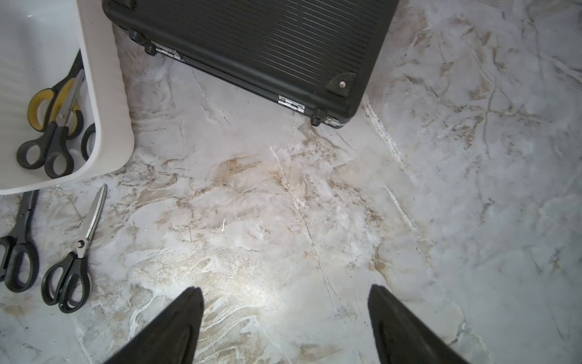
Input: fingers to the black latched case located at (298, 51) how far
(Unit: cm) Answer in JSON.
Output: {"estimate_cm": 21.0}
